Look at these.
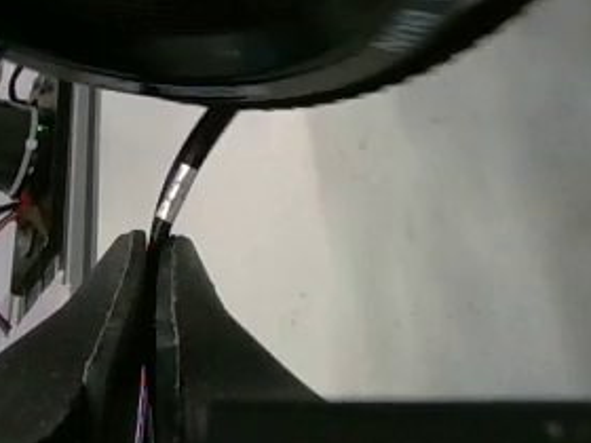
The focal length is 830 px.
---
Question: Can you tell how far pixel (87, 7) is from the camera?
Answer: 3.5 in.

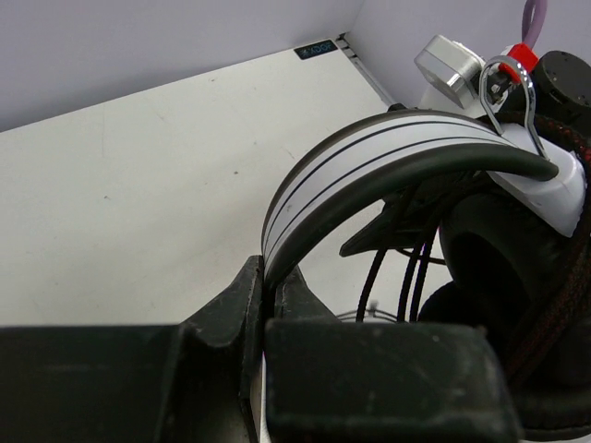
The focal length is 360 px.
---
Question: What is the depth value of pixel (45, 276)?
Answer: 19.0 in.

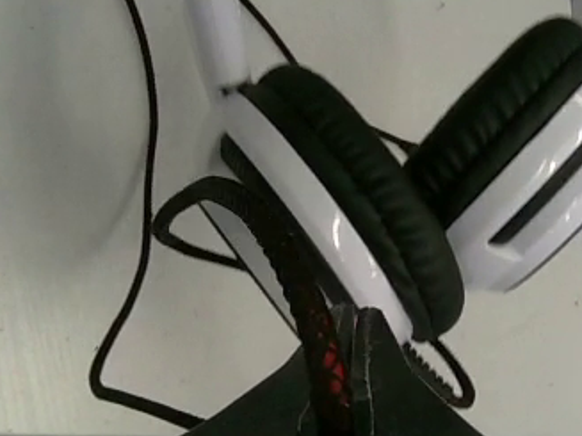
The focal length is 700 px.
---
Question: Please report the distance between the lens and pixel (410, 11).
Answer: 20.5 in.

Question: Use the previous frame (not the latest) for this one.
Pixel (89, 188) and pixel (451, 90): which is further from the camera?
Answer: Pixel (89, 188).

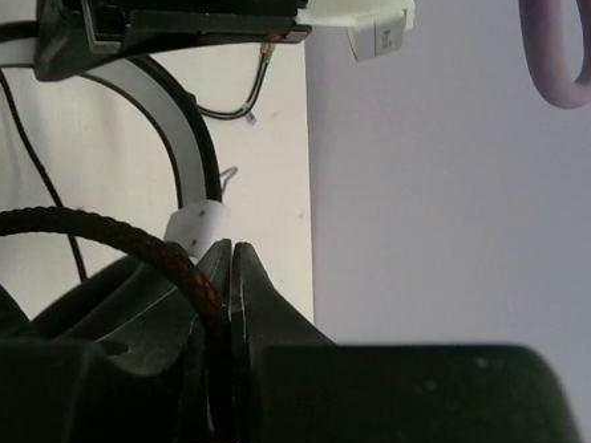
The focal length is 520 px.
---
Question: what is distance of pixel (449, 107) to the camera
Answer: 21.3 in.

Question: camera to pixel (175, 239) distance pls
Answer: 10.1 in.

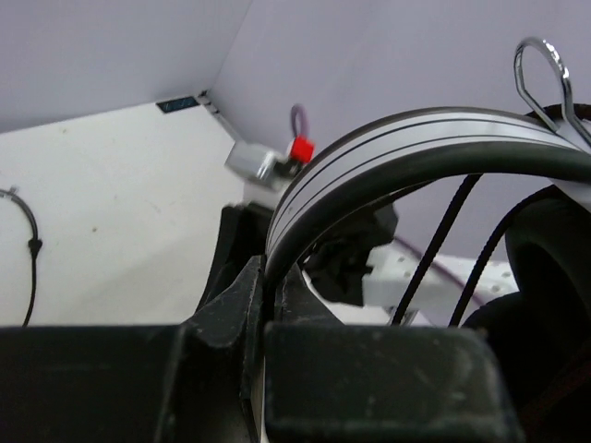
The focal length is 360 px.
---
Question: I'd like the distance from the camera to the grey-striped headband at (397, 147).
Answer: 3.7 in.

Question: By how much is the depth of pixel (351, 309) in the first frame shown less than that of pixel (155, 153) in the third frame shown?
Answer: 7.3 in.

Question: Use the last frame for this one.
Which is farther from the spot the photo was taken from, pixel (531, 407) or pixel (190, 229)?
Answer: Pixel (190, 229).

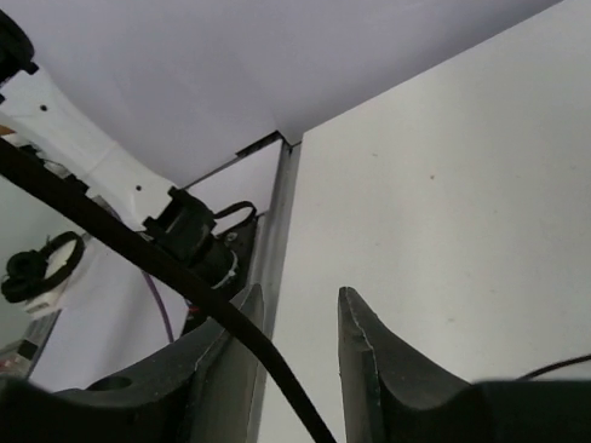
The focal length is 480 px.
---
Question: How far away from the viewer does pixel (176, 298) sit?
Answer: 28.1 in.

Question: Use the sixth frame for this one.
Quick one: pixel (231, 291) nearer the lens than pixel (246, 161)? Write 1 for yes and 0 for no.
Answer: 1

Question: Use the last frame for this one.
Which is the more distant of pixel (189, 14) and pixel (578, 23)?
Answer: Pixel (189, 14).

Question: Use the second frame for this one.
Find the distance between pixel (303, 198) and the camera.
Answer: 4.3 in.

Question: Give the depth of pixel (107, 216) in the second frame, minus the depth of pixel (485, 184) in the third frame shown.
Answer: 13.2 in.

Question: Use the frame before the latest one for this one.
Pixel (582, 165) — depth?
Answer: 3.4 in.

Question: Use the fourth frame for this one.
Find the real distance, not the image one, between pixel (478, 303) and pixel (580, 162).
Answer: 7.0 in.

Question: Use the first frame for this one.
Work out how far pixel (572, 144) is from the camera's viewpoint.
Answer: 7.2 in.

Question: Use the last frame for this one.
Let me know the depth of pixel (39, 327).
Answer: 37.2 in.

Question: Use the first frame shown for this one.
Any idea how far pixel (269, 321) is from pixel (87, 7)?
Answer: 7.3 in.

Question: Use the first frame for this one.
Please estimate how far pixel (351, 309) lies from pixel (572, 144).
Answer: 3.1 in.

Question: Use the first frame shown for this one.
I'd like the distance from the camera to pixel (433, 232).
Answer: 8.4 in.

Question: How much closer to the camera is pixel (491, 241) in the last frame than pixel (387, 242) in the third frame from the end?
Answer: 7.0 in.

